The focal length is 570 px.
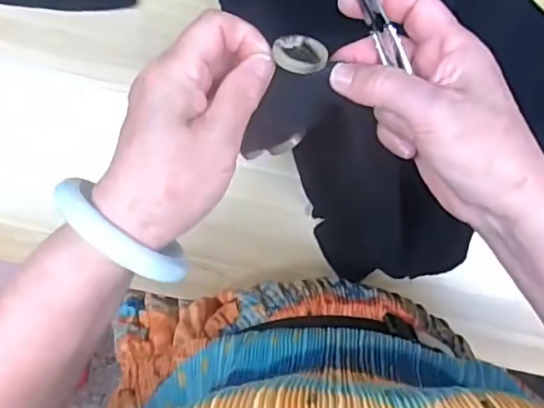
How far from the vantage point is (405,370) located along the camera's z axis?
12.49 inches

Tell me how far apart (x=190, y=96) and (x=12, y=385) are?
14.4 centimetres

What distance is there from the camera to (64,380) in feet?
0.882

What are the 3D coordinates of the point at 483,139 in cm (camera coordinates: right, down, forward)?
(9.1, -2.8, 24.3)

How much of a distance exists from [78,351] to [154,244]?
67 millimetres

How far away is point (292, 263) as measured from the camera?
558mm

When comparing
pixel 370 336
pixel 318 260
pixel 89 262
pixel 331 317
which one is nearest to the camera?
pixel 89 262

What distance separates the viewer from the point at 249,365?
333mm

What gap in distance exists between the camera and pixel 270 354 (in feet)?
1.108

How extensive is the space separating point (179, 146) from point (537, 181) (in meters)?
0.156

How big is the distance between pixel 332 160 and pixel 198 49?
0.307m

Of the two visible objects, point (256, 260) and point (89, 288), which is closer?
point (89, 288)

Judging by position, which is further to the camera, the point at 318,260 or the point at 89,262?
the point at 318,260

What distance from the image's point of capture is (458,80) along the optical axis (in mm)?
257

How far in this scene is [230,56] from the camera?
0.269 m

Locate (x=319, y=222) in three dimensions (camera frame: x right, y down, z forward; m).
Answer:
(0.046, 0.017, 0.554)

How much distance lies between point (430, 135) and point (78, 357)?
18.9cm

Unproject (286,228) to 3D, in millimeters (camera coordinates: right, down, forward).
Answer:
(14, 24, 553)

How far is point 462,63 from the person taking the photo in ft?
0.846

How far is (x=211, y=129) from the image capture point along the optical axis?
9.56 inches

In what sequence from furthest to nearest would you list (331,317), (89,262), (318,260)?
1. (318,260)
2. (331,317)
3. (89,262)

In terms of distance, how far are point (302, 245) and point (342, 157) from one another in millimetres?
93

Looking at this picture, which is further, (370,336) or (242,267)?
(242,267)
